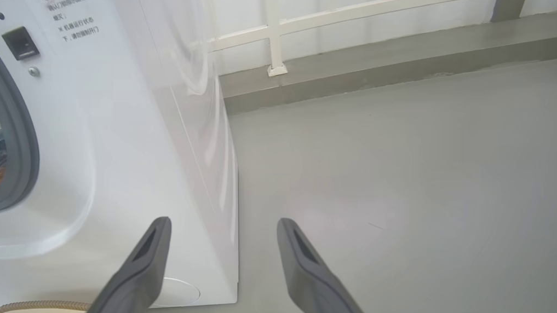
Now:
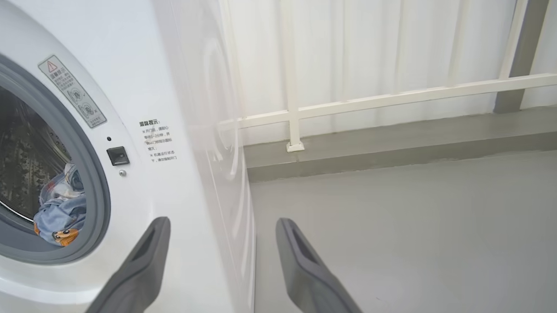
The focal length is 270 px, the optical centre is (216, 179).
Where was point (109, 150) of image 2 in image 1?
[6, 36]
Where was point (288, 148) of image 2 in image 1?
[270, 72]
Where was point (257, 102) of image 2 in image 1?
[232, 17]
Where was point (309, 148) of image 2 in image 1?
[293, 71]
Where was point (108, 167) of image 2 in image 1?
[12, 65]
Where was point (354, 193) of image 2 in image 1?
[342, 117]
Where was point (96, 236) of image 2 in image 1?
[28, 170]
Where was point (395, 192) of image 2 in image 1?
[386, 113]
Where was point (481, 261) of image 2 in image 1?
[478, 176]
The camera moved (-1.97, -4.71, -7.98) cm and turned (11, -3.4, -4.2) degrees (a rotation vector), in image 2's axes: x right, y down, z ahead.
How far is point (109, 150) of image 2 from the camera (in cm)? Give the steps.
In image 1: (6, 36)
Lens distortion: too large to triangulate
Depth ≈ 30.5 cm
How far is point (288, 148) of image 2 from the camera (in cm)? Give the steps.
In image 1: (270, 72)
Lens distortion: small
Corrected for the turn = (270, 72) rotated by (-11, 3.4, 4.2) degrees = (289, 132)
Disparity in y = 132 - 148 = -16 px
Pixels from centre = 132 - 179 = -47 px
Depth = (focal length × move down - pixels from centre × move ahead) / disparity = (270 × (-4.71) - (-47) × (-7.98)) / (-16) = (-1271.7 - 375.06) / (-16) = -1646.76 / (-16) = 102.9 cm
